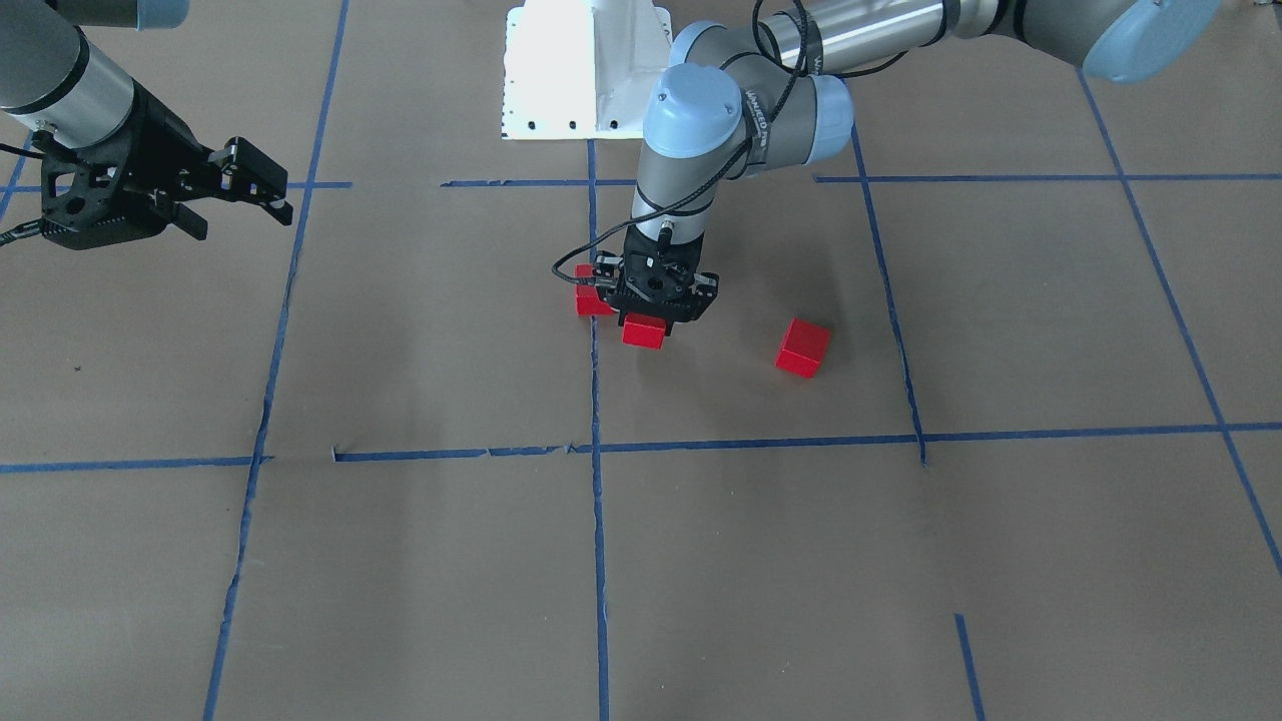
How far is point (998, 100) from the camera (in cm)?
109.3
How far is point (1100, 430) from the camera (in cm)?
87.8
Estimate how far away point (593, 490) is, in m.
0.815
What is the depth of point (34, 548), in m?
0.758
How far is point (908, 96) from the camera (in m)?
1.090
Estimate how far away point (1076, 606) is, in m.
0.782
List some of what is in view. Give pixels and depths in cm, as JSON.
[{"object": "torn horizontal blue tape", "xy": [411, 455], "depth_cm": 82.0}, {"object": "short horizontal blue tape", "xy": [193, 461], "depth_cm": 80.9}, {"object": "centre vertical blue tape", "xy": [601, 578], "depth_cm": 77.6}, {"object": "wrinkled vertical blue tape", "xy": [870, 215], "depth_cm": 99.7}]
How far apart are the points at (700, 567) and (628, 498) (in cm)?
11.4
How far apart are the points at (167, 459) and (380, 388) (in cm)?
24.9
